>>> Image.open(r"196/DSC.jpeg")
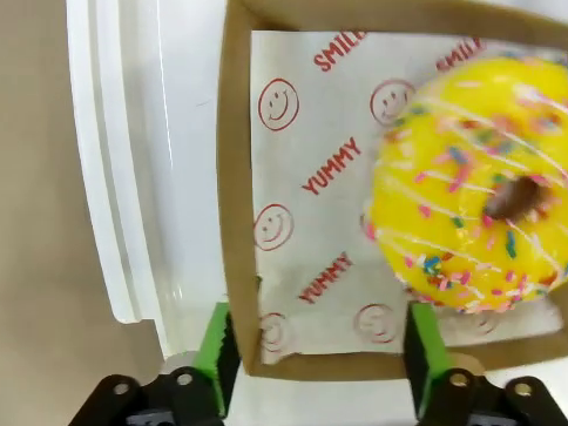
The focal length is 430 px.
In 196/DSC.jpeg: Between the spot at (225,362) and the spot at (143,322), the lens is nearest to the spot at (225,362).
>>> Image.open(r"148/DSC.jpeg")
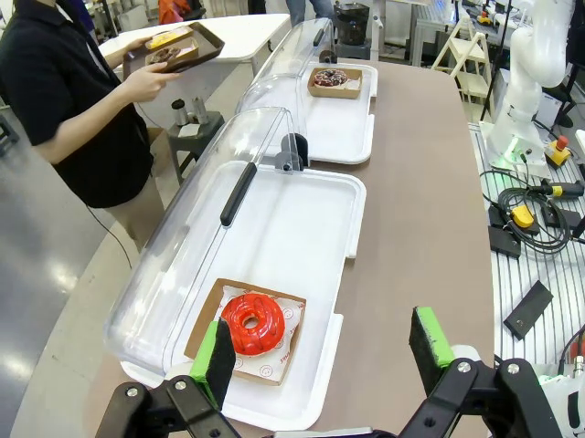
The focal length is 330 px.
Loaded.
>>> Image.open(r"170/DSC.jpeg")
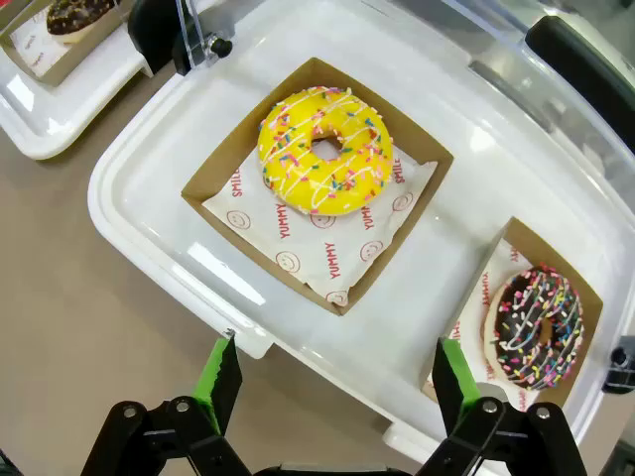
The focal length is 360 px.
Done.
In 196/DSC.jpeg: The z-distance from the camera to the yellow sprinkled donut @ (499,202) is 0.133 m.
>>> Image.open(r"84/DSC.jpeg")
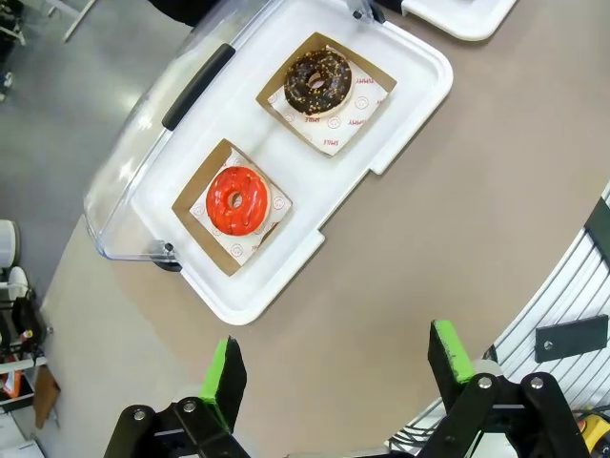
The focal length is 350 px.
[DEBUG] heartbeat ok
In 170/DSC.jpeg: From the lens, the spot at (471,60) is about 0.276 m away.
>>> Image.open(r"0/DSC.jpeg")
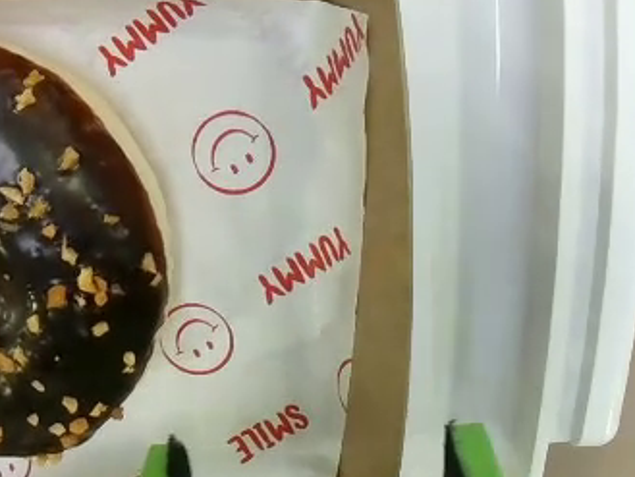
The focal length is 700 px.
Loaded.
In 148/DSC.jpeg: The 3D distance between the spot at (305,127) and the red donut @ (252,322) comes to 0.470 m.
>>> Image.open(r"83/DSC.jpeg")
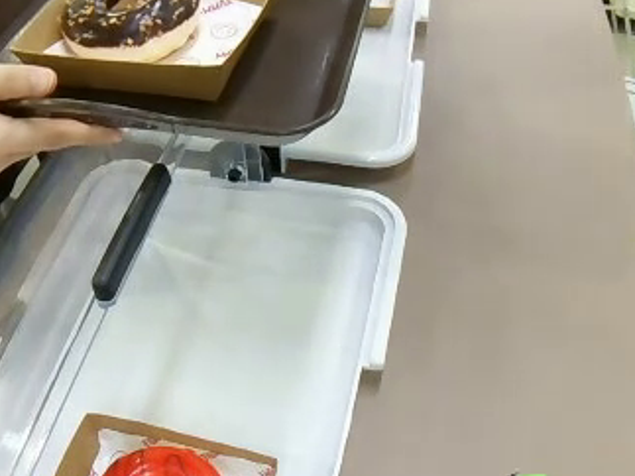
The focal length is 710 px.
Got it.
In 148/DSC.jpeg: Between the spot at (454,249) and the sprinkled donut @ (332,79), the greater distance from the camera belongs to the sprinkled donut @ (332,79).
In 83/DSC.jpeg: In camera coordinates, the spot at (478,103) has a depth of 0.763 m.
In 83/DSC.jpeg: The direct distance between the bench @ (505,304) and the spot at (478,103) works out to 0.271 m.
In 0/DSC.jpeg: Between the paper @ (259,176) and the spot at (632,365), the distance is 0.108 m.
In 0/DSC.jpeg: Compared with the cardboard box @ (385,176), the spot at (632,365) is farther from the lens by 0.036 m.
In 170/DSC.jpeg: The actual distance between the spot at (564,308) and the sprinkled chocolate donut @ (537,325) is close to 0.032 m.
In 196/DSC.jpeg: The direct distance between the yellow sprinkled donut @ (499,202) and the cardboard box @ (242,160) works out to 0.090 m.
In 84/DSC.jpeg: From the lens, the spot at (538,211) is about 0.359 m away.
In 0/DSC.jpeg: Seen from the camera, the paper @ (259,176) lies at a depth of 0.148 m.
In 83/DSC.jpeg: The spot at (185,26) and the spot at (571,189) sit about 0.413 m from each other.
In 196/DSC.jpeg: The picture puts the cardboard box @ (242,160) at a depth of 0.148 m.
